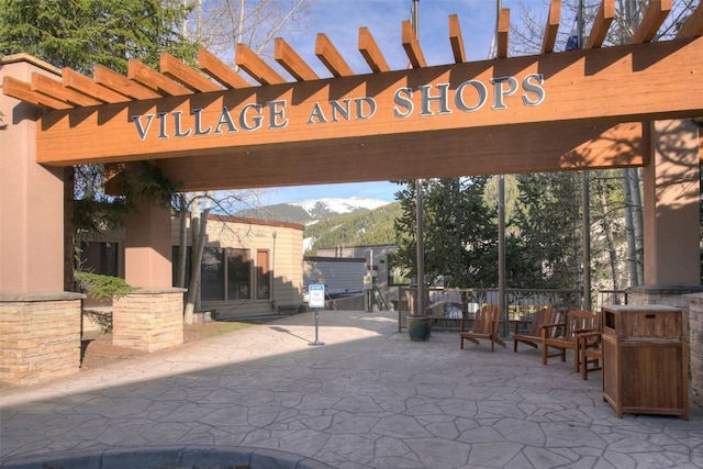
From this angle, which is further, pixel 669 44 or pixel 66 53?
pixel 66 53

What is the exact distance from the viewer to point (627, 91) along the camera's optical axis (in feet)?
17.0

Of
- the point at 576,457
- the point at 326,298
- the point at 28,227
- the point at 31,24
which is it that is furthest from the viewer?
the point at 326,298

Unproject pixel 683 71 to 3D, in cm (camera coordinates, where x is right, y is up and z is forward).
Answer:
(333, 163, 503)

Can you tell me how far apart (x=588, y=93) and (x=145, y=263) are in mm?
7856

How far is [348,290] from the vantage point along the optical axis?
96.5ft

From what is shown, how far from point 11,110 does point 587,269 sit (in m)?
9.96

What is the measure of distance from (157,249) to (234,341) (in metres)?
2.52

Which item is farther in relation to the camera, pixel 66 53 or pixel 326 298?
pixel 326 298

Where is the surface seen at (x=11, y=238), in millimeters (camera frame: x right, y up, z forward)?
(-4660, -60, 6879)

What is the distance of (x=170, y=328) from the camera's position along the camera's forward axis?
9.68m

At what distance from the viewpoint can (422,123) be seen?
18.9ft

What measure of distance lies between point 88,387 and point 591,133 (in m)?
7.96

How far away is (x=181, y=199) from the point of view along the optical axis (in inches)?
439

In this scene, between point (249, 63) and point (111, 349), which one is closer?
point (249, 63)

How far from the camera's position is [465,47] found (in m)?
5.55

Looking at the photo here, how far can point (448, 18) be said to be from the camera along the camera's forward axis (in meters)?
4.88

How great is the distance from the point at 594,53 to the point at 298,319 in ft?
39.1

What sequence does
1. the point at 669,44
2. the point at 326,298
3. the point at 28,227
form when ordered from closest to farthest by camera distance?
the point at 669,44, the point at 28,227, the point at 326,298

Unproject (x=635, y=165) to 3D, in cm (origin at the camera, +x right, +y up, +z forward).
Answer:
(414, 101, 731)

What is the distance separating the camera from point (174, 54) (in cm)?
945

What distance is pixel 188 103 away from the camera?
6.70 m

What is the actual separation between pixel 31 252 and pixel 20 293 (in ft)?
1.90
